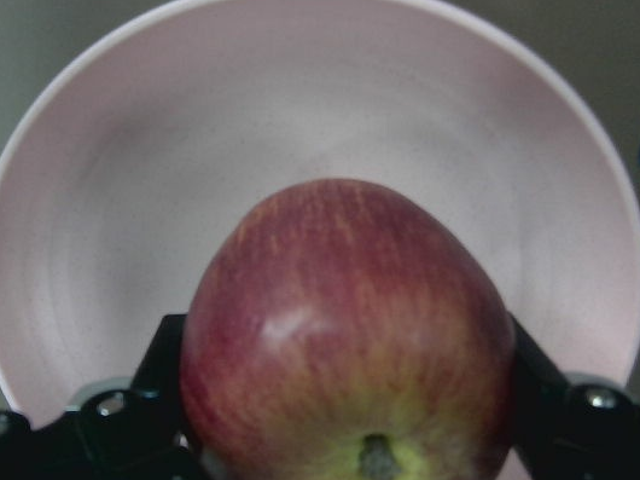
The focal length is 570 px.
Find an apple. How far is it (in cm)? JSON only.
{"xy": [348, 353], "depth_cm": 9.6}
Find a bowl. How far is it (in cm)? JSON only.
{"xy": [240, 92], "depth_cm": 16.2}
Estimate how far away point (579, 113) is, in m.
0.140
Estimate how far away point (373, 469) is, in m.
0.103
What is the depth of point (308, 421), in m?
0.097
